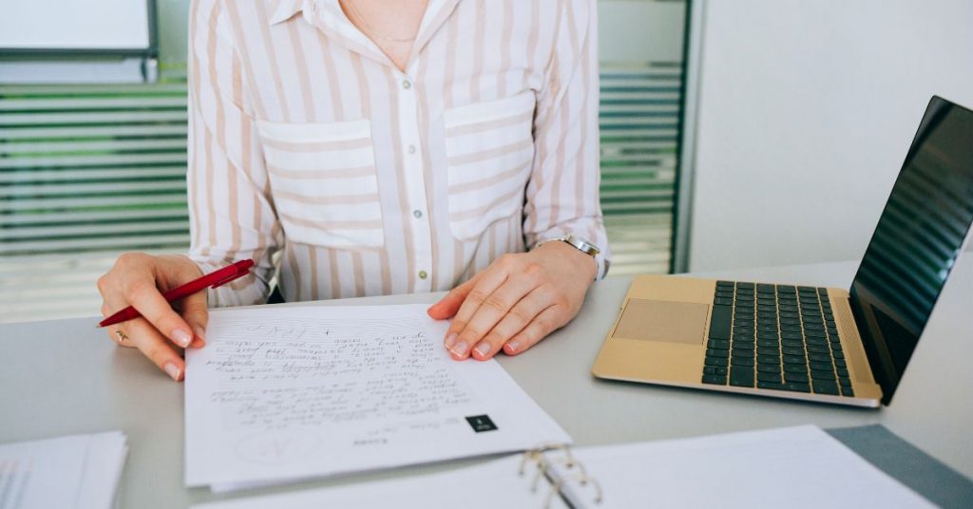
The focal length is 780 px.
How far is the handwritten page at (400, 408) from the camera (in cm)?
61.6
